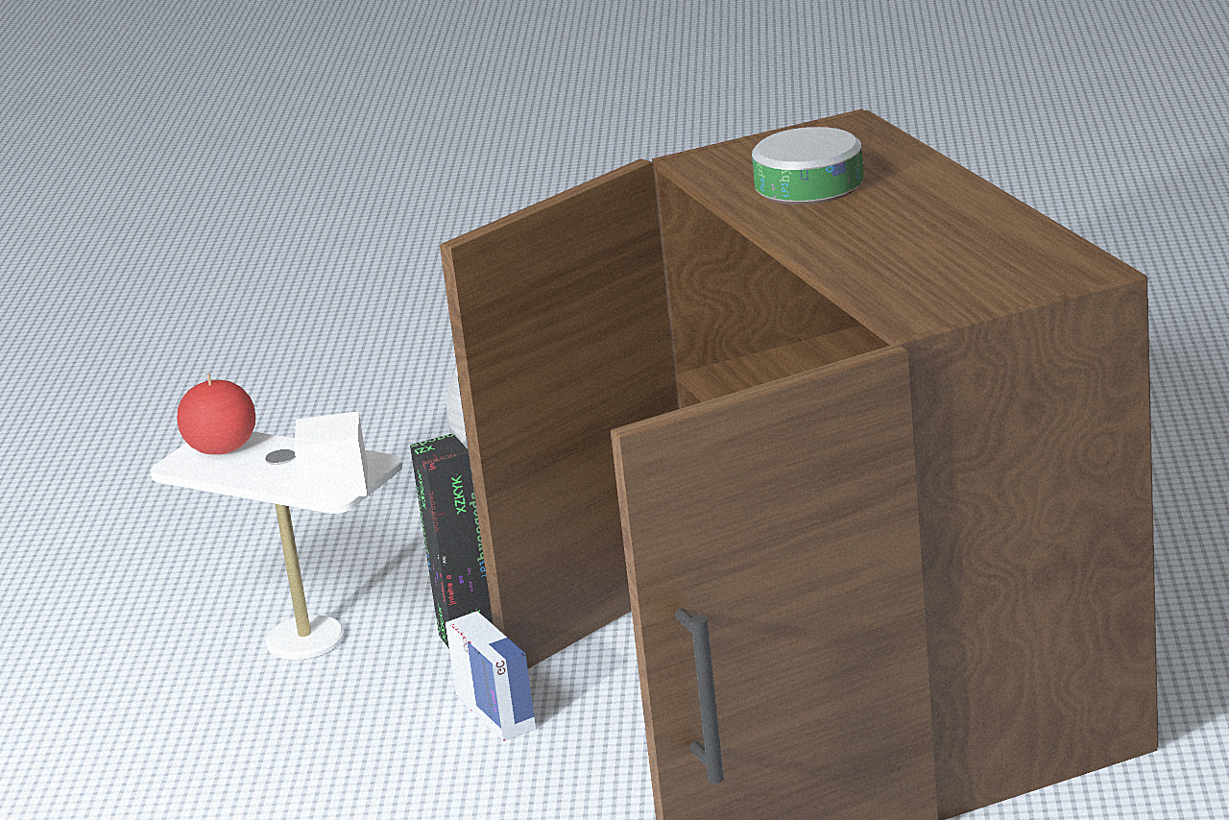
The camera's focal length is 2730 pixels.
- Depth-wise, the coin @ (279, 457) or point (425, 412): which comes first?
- The coin @ (279, 457)
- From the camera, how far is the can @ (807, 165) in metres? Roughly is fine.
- 2.1 m
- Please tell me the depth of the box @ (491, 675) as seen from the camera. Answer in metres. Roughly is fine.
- 2.1 m
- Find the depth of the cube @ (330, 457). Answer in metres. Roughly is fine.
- 2.2 m
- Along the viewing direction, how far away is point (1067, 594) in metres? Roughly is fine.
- 2.0 m
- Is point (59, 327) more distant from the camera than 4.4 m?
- No
